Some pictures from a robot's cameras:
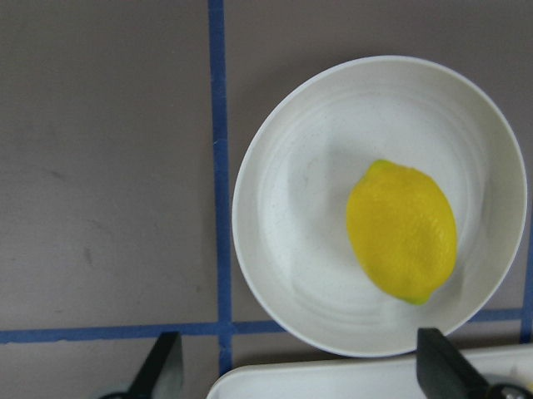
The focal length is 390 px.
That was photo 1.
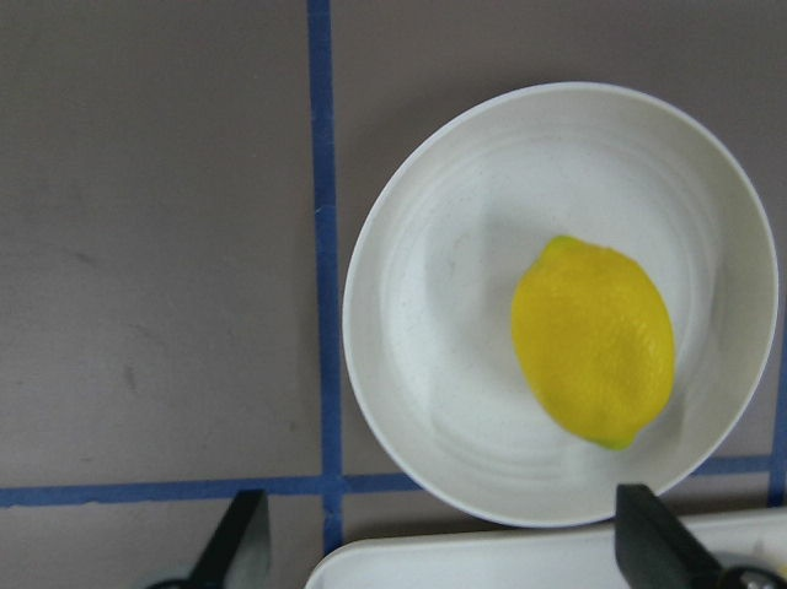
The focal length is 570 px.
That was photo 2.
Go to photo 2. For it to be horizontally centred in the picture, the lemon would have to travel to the left.
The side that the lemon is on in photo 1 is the right.
